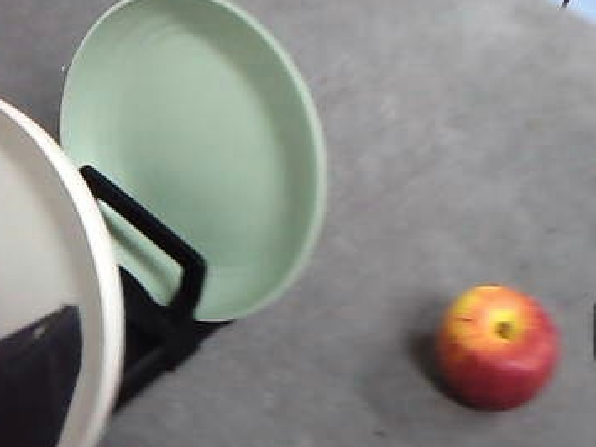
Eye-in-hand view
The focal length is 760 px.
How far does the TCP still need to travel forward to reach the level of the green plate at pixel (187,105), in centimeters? 35.4 centimeters
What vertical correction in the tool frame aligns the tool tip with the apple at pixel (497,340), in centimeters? 18.5 centimeters down
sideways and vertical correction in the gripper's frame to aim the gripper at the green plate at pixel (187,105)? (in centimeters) 9.6 centimeters to the left, then 5.5 centimeters down
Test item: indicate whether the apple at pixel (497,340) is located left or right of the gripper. Right
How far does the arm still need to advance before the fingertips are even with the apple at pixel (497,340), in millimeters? 291 millimeters
